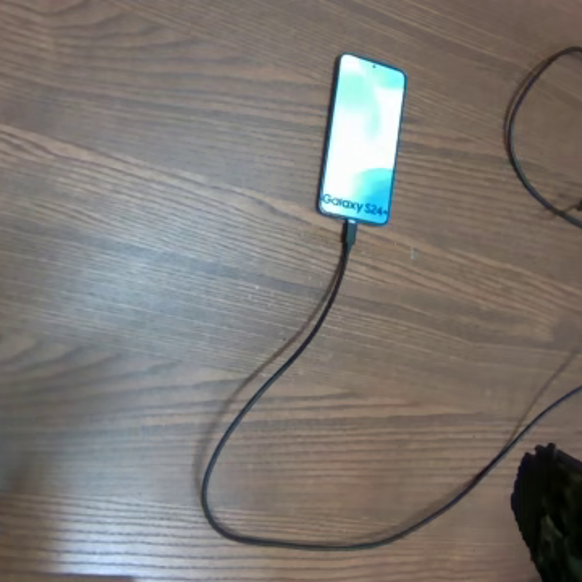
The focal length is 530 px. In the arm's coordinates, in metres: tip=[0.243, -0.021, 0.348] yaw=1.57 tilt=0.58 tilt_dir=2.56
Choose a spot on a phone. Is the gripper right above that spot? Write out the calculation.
Phone: pixel (356, 193)
Spot straight below the gripper: (94, 340)
Error right in the image ≈ 0.236 m
Error up in the image ≈ 0.138 m
Image right, in the arm's axes = (cos(yaw), sin(yaw)) = (cos(1.57), sin(1.57)) = (0.001, 1.000)
Image up, in the arm's axes = (-sin(yaw), cos(yaw)) = (-1.000, 0.001)
Move = error right × image right + error up × image up = 0.236 × (0.001, 1.000) + 0.138 × (-1.000, 0.001) = (-0.138, 0.236) m
Target = tip + move = (0.243, -0.021) + (-0.138, 0.236) = (0.105, 0.215) m
Distance to move = √((-0.138)² + 0.236²) = 0.273 m
Lined up (within 0.02 m)? 0.273 ≥ 0.02, so no
